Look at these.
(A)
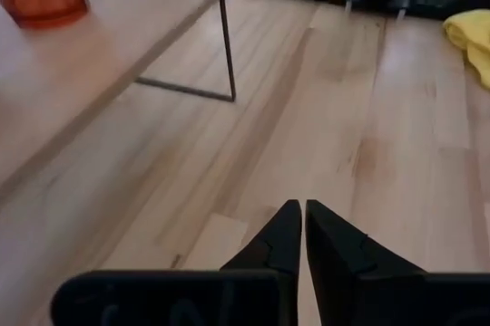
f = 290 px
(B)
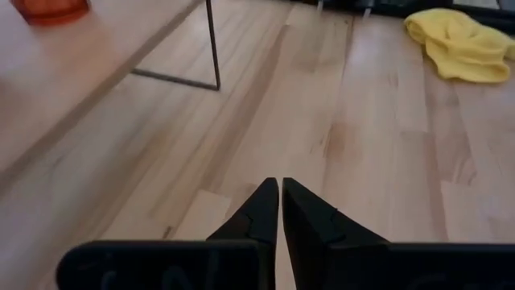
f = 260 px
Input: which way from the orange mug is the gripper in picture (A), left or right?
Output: right
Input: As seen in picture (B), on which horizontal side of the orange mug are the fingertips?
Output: right
